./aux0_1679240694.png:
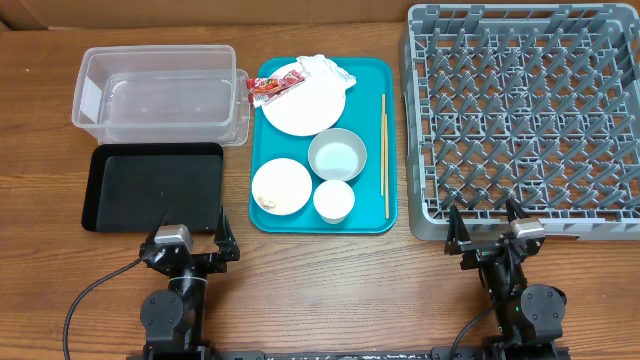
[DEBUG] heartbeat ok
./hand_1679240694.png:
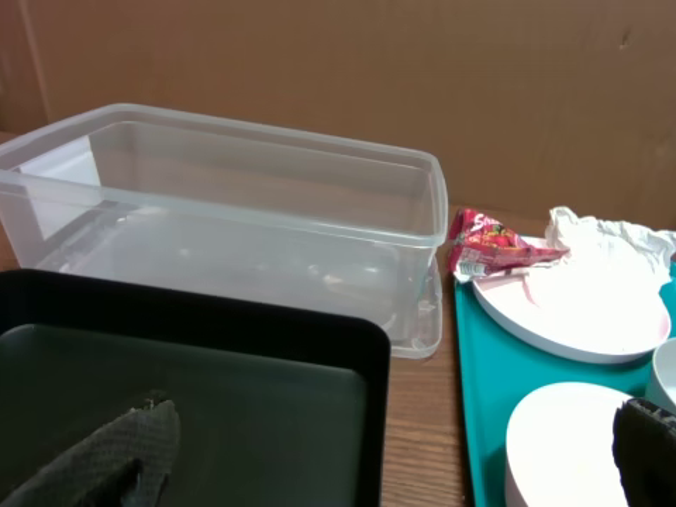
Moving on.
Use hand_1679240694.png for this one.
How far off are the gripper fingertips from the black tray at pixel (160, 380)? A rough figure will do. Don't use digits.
Twenty-five centimetres.

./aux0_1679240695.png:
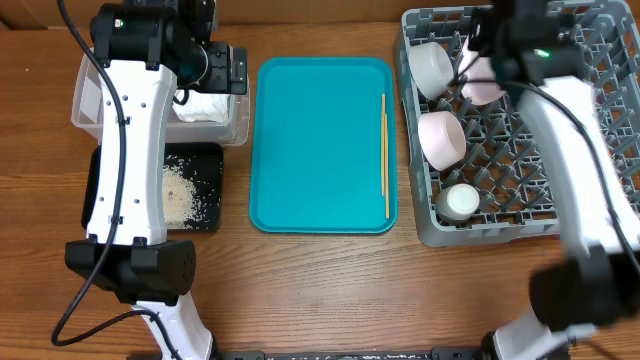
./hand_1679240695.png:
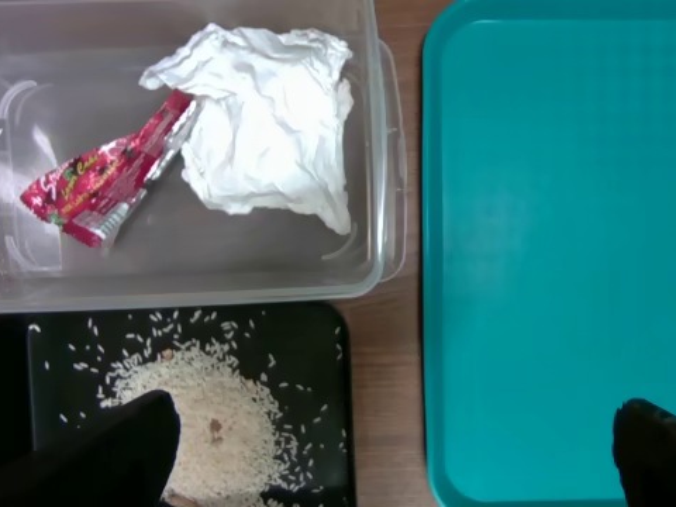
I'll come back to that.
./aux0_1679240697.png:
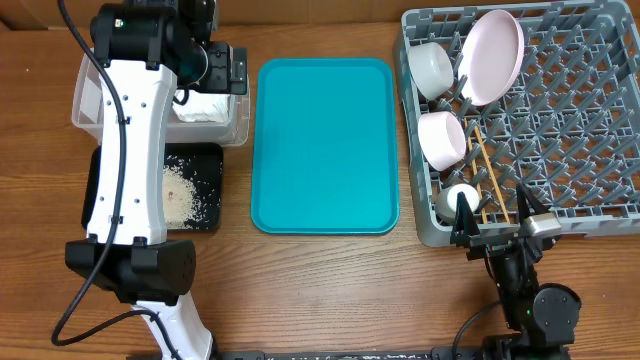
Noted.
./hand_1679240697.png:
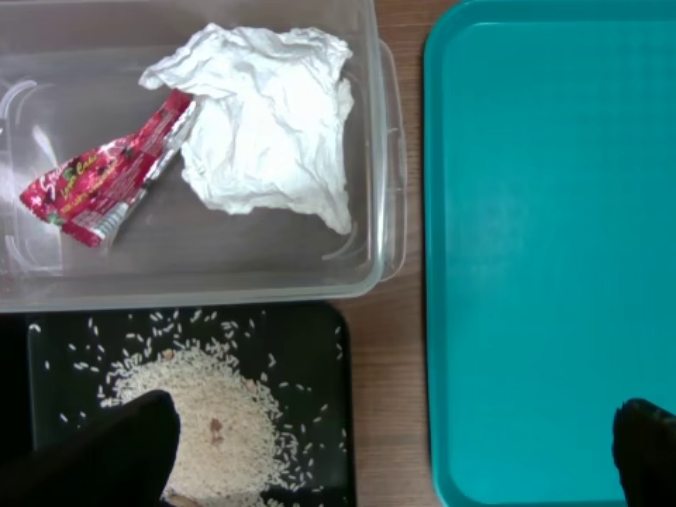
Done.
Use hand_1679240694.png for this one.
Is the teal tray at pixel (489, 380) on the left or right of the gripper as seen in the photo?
Right.

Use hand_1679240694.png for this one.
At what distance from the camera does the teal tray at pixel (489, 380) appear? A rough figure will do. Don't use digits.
Thirty-four centimetres.

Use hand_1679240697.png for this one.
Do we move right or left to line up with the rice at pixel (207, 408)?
Left.

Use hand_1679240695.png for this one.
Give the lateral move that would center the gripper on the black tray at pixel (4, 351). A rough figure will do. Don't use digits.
Thirty centimetres to the left.

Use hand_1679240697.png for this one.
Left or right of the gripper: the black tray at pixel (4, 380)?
Left.

